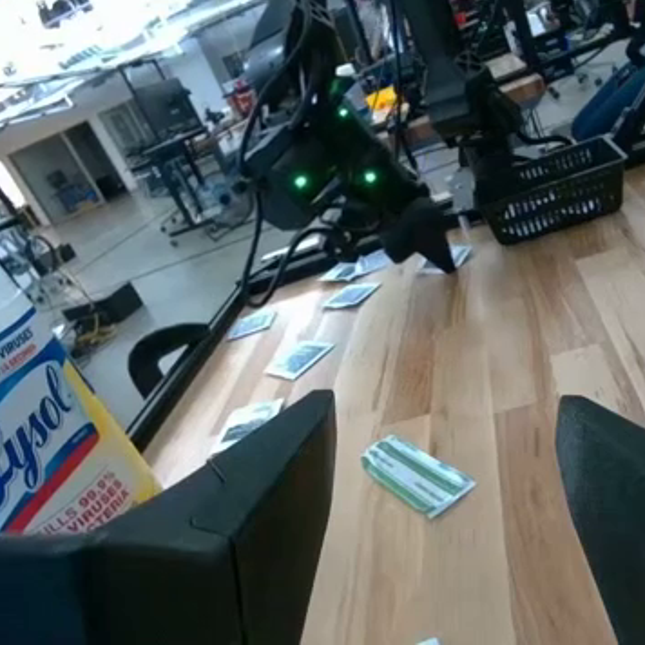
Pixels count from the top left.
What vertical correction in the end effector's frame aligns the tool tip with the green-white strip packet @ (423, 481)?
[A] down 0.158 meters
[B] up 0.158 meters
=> [A] down 0.158 meters
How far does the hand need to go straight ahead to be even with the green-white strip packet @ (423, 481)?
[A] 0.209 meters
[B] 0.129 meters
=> [A] 0.209 meters
